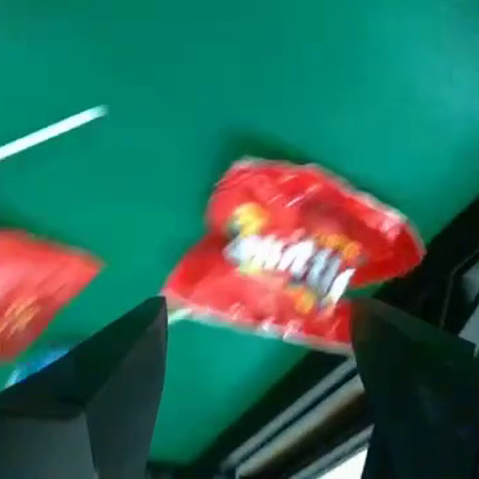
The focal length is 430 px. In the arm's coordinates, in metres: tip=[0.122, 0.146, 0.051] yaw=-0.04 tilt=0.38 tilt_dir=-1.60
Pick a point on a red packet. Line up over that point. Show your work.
Red packet: at (305, 253)
Where the gripper would land: (256, 193)
Error right in the picture ≈ 0.018 m
Error up in the picture ≈ -0.017 m
Picture right, in the arm's axes = (cos(yaw), sin(yaw)) = (cos(-0.04), sin(-0.04)) = (0.999, -0.040)
Picture up, in the arm's axes = (-sin(yaw), cos(yaw)) = (0.040, 0.999)
Move = error right * picture right + error up * picture up = 0.018 * (0.999, -0.040) + (-0.017) * (0.040, 0.999) = (0.017, -0.018) m
Target = tip + move = (0.122, 0.146) + (0.017, -0.018) = (0.139, 0.128) m
Length of the move = sqrt(0.017^2 + (-0.018)^2) = 0.025 m
Lined up before the move (within 0.02 m)? 0.025 >= 0.02, so no
